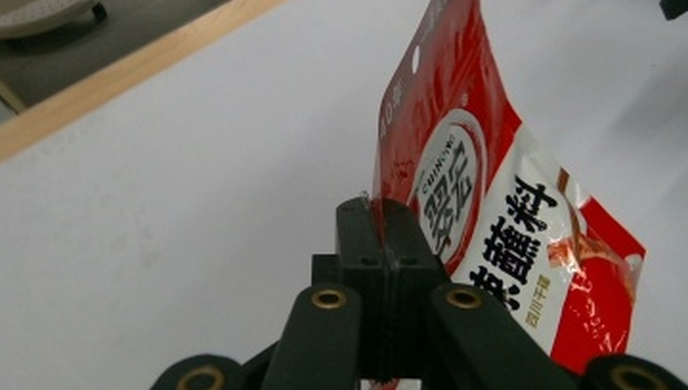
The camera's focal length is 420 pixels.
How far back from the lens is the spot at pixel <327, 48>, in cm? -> 40.4 cm.
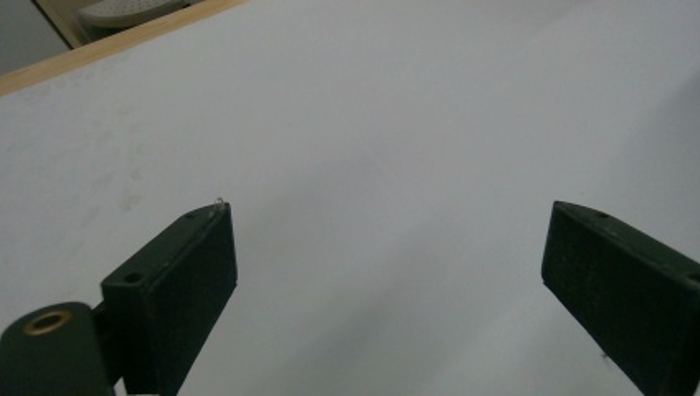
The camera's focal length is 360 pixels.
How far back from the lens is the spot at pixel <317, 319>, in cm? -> 15.5 cm.
